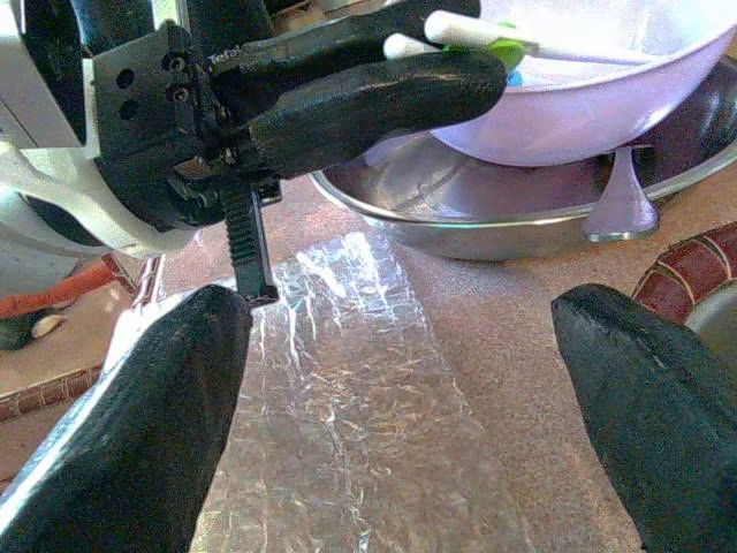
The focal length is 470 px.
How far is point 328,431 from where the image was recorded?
13.6cm

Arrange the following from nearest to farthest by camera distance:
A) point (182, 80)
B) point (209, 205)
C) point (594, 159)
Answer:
point (182, 80), point (209, 205), point (594, 159)

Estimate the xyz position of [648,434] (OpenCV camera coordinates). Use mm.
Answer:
(42, 24, 68)

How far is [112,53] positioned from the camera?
13.1 cm

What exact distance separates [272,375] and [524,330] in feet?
0.281

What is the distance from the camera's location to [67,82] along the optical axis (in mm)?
98

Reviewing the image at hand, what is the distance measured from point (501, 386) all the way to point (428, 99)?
0.083m

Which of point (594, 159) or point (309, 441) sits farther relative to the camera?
point (594, 159)

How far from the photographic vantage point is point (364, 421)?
13.6 cm

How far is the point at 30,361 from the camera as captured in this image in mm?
393

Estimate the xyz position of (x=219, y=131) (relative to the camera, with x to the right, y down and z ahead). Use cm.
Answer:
(-4.2, -4.0, 13.2)

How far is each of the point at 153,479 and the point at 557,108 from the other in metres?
0.151

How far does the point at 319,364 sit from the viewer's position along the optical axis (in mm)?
157

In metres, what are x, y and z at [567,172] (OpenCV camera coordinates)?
(0.087, -0.043, 0.197)

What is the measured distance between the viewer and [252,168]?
0.139 m

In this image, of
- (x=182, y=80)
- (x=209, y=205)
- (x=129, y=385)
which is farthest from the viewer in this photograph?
(x=209, y=205)

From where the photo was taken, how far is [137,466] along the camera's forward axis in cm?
5.5

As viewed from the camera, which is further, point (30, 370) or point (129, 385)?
point (30, 370)

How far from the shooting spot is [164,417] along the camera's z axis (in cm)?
6.0

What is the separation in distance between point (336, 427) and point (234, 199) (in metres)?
0.077

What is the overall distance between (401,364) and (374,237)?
0.245 feet

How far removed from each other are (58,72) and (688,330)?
0.412 ft
